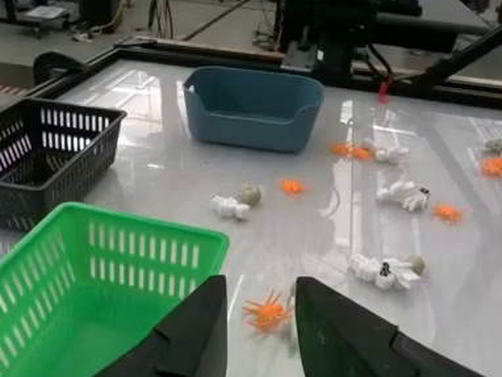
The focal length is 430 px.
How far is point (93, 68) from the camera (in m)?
0.651
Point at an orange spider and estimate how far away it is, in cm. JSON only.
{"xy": [268, 310], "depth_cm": 28.0}
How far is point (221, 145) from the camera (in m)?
0.481
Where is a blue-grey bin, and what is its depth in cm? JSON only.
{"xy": [251, 107], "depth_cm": 53.8}
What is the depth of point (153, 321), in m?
0.269
